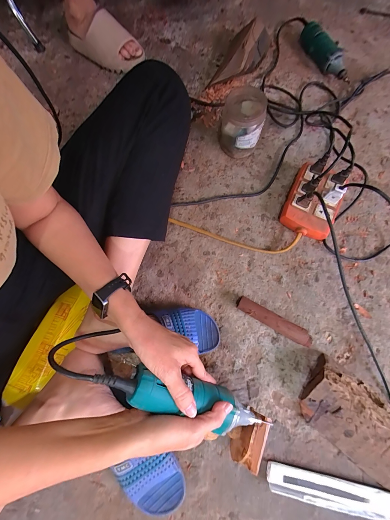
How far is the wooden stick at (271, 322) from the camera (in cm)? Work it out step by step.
Endpoints: (237, 301), (312, 342)
Physical size ~ 17.1 cm
Apparent size = sqrt((312 - 237)**2 + (342 - 301)**2) = 85 px
Focal length ~ 230 px
Depth = focal length * physical size / apparent size = 230 * 17.1 / 85 = 46.3 cm
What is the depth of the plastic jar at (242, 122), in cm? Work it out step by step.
Endpoints: (252, 86), (231, 157)
Physical size ~ 17.2 cm
Apparent size = sqrt((252 - 231)**2 + (157 - 86)**2) = 74 px
Depth = focal length * physical size / apparent size = 230 * 17.2 / 74 = 53.5 cm
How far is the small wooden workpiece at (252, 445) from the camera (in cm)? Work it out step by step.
Endpoints: (252, 407), (237, 463)
Physical size ~ 8.9 cm
Apparent size = sqrt((252 - 237)**2 + (463 - 407)**2) = 58 px
Depth = focal length * physical size / apparent size = 230 * 8.9 / 58 = 35.3 cm
